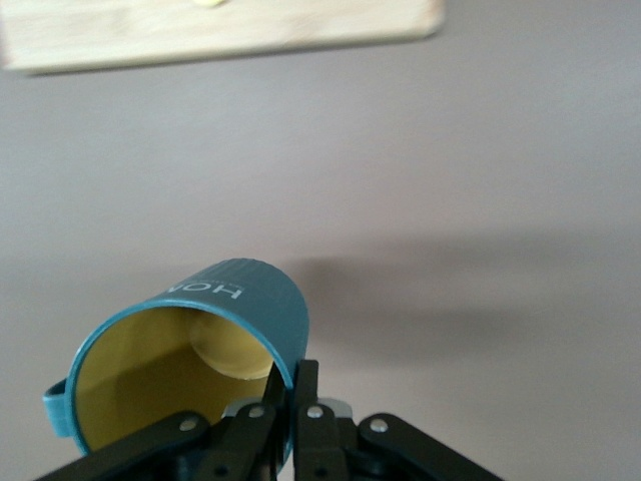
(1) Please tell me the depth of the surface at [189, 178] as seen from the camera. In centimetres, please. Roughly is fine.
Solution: roughly 32 cm
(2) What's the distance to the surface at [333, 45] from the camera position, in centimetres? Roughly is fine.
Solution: roughly 29 cm
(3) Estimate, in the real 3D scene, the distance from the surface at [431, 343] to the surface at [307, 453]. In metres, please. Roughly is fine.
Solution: roughly 0.26 m
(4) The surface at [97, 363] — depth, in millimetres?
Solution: roughly 147 mm
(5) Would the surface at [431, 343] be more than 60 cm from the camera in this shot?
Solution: nope
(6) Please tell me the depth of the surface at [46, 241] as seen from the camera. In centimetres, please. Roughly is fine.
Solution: roughly 34 cm
